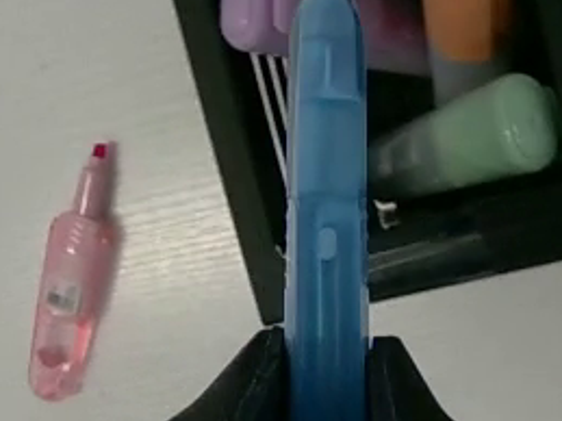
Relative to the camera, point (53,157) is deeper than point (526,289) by 6 centimetres.
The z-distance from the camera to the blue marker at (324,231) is 13 centimetres.
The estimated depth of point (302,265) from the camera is 13 centimetres.
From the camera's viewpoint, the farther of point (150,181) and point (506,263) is point (150,181).
